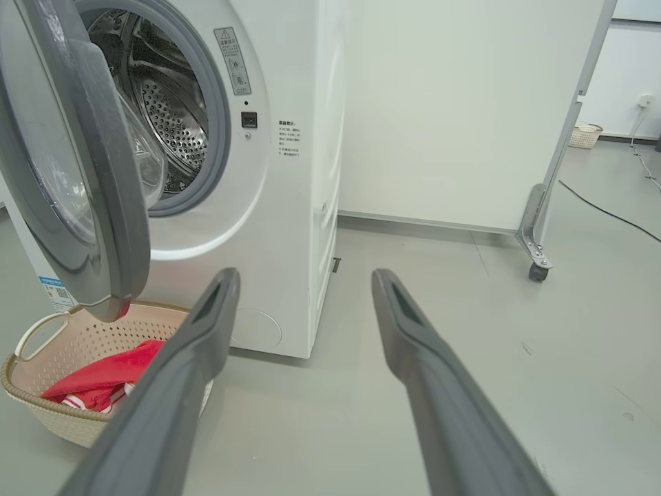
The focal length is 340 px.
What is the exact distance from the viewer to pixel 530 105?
86.5 cm

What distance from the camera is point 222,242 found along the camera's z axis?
50.4 centimetres

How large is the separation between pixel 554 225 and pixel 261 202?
1148mm

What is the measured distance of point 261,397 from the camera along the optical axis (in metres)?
0.564

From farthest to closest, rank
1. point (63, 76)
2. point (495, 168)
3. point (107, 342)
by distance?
1. point (495, 168)
2. point (107, 342)
3. point (63, 76)

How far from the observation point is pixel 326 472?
1.550ft

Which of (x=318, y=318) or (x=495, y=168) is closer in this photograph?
(x=318, y=318)

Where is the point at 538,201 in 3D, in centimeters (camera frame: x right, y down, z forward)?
(55.9, -12.6, 98.0)

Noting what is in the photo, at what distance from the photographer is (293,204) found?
462 mm

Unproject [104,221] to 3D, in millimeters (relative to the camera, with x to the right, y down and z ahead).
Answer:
(-180, -21, 250)

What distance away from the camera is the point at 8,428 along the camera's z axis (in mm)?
467

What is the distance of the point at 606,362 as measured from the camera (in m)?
0.698

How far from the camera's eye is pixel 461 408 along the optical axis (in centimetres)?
6.6

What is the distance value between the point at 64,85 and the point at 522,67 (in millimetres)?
934

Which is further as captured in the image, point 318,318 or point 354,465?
point 318,318

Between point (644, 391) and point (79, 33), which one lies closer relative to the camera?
point (79, 33)

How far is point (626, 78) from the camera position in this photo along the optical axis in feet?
7.191

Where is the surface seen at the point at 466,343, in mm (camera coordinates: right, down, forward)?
(270, 192, 718)

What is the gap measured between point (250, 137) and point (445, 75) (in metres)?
0.632

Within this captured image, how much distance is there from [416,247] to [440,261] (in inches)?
3.50

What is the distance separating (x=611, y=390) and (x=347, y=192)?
2.436 ft

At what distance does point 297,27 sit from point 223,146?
17.2cm

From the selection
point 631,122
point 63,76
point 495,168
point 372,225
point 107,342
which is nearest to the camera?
point 63,76
